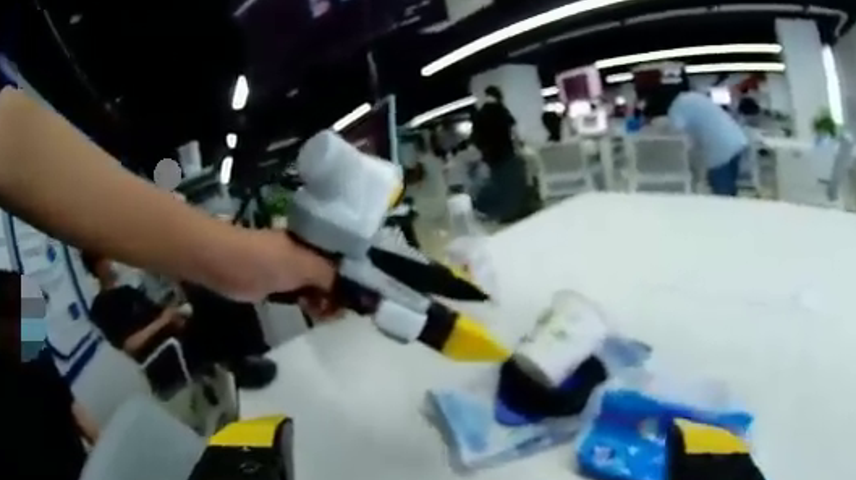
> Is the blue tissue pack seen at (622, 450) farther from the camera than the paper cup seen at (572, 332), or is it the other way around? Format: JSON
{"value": "paper cup"}
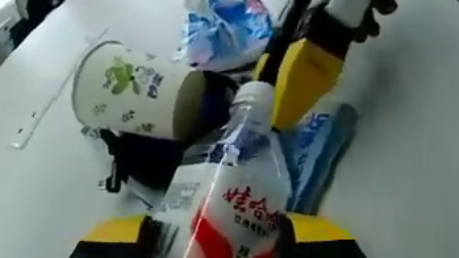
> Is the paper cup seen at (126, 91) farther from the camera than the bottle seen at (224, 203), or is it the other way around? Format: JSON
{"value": "paper cup"}
